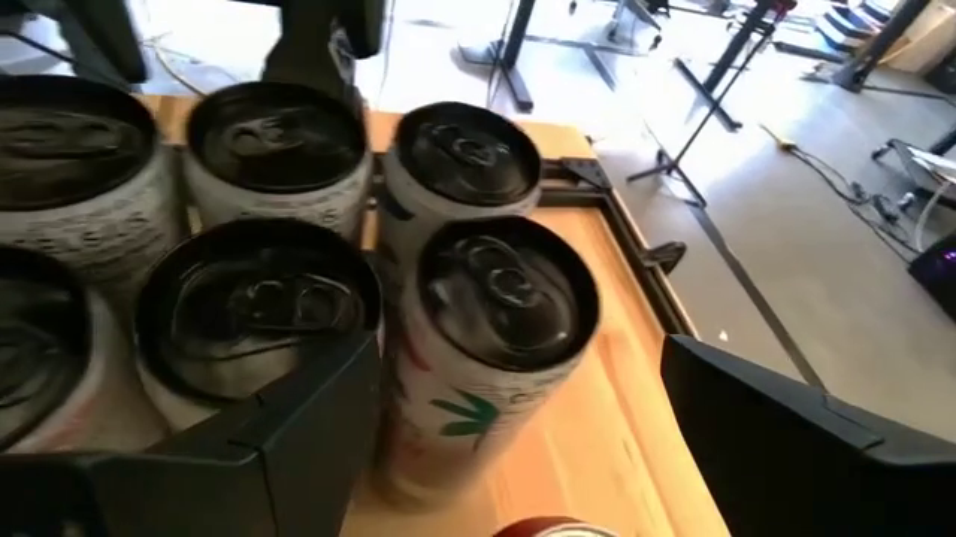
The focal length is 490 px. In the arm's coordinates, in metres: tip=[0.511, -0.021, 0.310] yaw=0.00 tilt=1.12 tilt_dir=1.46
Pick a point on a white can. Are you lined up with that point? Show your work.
White can: at (501, 336)
Going straight down, the gripper lands at: (508, 396)
Offset right in the picture ~ -0.004 m
Offset up in the picture ~ 0.014 m
Picture right, in the arm's axes = (cos(yaw), sin(yaw)) = (cos(0.00), sin(0.00)) = (1.000, 0.000)
Picture up, in the arm's axes = (-sin(yaw), cos(yaw)) = (0.000, 1.000)
Move = offset right * picture right + offset up * picture up = -0.004 * (1.000, 0.000) + 0.014 * (0.000, 1.000) = (-0.004, 0.014) m
Target = tip + move = (0.511, -0.021) + (-0.004, 0.014) = (0.507, -0.007) m
Distance to move = sqrt((-0.004)**2 + 0.014**2) = 0.015 m
Lined up (within 0.02 m)? 0.015 < 0.02, so yes
